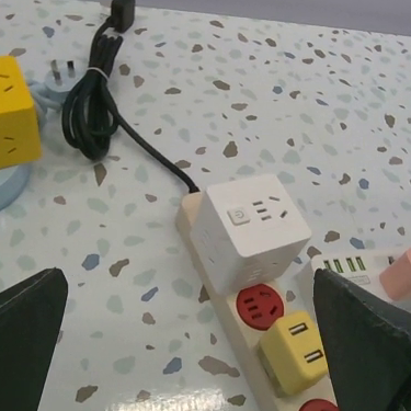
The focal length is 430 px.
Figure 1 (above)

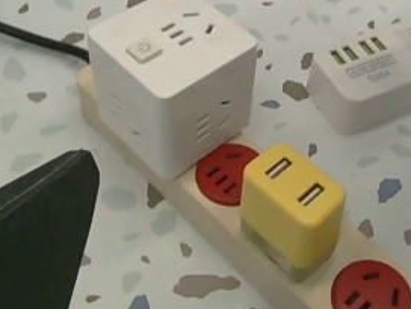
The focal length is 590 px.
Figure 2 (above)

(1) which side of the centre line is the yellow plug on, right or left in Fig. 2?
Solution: right
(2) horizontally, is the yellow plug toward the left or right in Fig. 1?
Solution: right
